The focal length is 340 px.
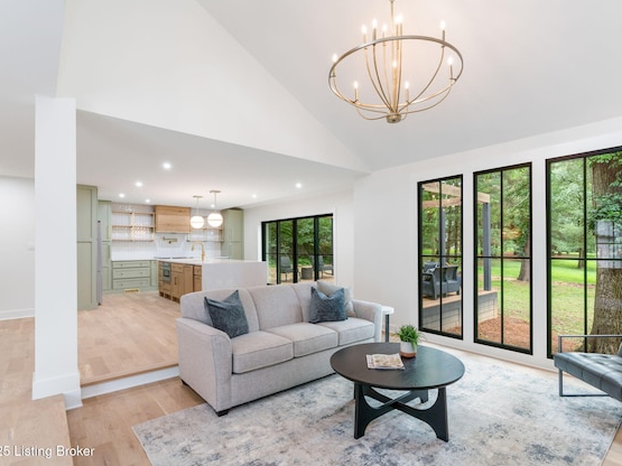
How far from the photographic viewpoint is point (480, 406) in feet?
9.41

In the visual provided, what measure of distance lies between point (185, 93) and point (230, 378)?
2834 millimetres

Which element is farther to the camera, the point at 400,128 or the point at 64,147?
the point at 400,128

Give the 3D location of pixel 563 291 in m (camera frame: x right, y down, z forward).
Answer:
(2.76, 0.64, 3.60)

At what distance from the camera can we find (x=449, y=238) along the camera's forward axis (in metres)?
4.59

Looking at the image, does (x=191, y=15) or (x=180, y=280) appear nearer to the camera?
(x=191, y=15)

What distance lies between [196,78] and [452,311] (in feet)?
14.0

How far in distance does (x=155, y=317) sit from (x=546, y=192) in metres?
6.09

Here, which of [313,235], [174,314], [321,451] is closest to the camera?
[321,451]

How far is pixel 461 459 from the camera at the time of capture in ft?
7.12

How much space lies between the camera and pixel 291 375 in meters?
3.23

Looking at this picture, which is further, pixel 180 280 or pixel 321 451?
pixel 180 280

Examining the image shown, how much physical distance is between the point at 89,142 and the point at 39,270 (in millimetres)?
1797

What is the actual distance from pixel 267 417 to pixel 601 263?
356 centimetres

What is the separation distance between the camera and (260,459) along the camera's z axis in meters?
2.24

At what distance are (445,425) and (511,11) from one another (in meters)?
3.24

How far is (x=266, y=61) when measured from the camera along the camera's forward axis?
4.13m

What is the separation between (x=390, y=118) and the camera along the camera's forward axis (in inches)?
88.0

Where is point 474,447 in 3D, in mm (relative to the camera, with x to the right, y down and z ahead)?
(1132, 1479, 2300)

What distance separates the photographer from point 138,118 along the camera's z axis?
335 centimetres

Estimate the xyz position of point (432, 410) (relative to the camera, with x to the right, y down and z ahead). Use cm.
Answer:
(89, 130, 246)

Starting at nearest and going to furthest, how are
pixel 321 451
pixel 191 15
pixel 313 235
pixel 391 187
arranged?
pixel 321 451
pixel 191 15
pixel 391 187
pixel 313 235

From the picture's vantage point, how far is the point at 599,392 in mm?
3033
